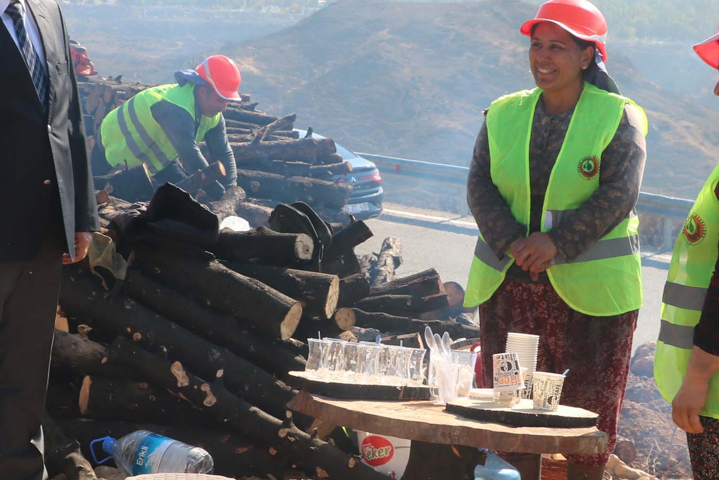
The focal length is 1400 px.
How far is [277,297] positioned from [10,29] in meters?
2.20

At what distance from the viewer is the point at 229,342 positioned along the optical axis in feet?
23.6

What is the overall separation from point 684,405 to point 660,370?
0.65 ft

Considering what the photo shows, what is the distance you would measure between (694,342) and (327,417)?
121 cm

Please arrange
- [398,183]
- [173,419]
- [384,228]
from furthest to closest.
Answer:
[398,183]
[384,228]
[173,419]

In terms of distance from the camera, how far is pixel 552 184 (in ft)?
19.9

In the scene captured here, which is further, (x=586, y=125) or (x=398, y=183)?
(x=398, y=183)

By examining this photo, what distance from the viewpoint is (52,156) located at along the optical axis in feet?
18.0

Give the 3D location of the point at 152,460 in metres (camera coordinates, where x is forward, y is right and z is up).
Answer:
(6.44, -0.96, -1.02)

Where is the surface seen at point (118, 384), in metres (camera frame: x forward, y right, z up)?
(7.00, -1.21, -0.72)

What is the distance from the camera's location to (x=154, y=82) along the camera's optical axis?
121 feet

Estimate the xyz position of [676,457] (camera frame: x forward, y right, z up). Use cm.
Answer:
(874, 199, -136)

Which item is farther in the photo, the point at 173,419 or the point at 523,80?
the point at 523,80

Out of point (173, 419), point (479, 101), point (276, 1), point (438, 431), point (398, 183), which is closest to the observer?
point (438, 431)

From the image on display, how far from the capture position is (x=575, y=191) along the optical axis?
606cm

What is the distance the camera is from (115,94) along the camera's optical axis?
18.5 m

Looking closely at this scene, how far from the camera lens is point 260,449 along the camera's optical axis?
6910mm

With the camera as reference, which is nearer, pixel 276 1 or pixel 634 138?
pixel 634 138

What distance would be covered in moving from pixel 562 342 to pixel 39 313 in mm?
2257

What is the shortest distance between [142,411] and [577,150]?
257cm

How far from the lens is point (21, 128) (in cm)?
547

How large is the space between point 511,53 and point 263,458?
115ft

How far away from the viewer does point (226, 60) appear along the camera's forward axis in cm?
1306
